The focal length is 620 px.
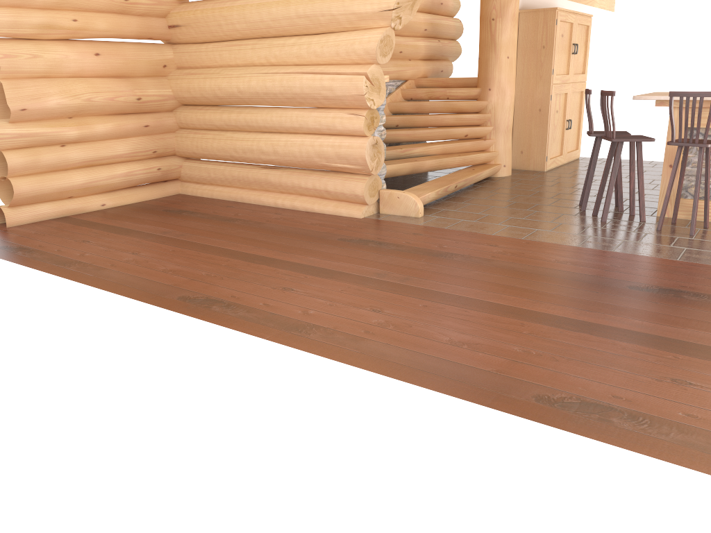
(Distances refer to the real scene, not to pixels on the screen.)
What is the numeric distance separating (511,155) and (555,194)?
5.51ft

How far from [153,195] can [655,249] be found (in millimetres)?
6041

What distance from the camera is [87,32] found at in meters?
7.15

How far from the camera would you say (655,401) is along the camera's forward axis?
2.95 m

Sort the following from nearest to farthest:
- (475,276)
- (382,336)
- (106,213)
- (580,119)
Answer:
(382,336) → (475,276) → (106,213) → (580,119)

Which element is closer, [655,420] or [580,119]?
[655,420]

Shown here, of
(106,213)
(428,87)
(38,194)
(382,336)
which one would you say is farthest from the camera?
(428,87)

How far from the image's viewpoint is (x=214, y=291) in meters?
4.60

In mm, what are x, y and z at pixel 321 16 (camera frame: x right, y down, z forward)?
(-368, -2678, 6588)

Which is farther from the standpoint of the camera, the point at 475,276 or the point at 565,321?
the point at 475,276

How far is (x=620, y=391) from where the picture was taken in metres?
3.05

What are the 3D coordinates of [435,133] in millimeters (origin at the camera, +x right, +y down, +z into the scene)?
(1136, -1899, 8796)

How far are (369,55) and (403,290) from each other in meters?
3.01

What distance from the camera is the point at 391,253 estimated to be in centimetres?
547

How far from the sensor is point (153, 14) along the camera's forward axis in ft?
25.5

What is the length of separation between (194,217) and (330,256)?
2346 millimetres

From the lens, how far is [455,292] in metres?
4.47

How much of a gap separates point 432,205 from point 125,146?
12.9ft

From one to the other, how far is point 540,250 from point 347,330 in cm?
241

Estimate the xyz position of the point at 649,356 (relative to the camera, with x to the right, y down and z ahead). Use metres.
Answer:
(1.63, 0.50, 3.42)

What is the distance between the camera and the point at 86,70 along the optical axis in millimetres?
7195

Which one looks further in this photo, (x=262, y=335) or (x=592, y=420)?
(x=262, y=335)

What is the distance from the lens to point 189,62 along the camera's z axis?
314 inches
